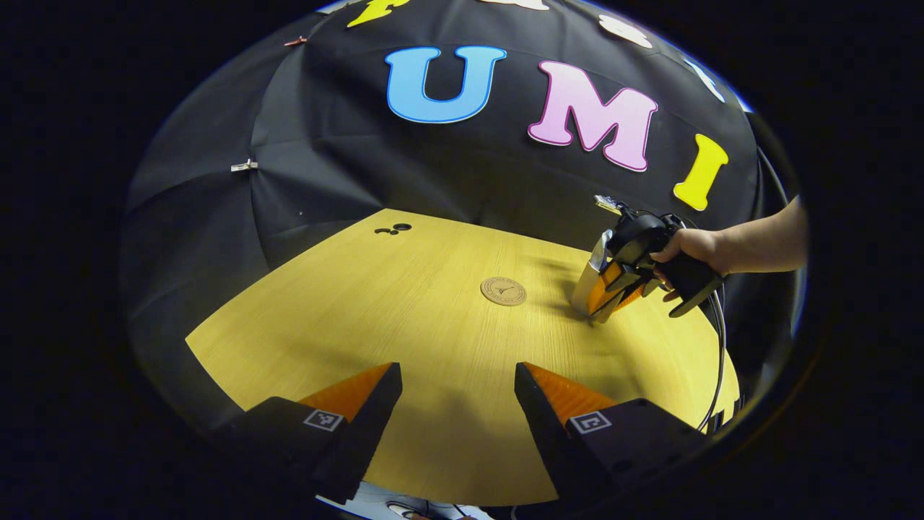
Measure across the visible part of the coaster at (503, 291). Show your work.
True size ~ 9.2 cm
Opposite edges: (480, 287), (526, 295)
Apparent size = sqrt((526 - 480)**2 + (295 - 287)**2) = 47 px
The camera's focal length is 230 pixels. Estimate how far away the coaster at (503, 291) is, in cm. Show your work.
Depth = focal length * true size / apparent size = 230 * 9.2 / 47 = 45.0 cm
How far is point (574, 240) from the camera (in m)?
0.66
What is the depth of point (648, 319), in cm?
35.6
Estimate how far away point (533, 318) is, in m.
0.37
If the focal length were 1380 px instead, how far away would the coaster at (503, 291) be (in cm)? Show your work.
Depth = focal length * true size / apparent size = 1380 * 9.2 / 47 = 270.1 cm
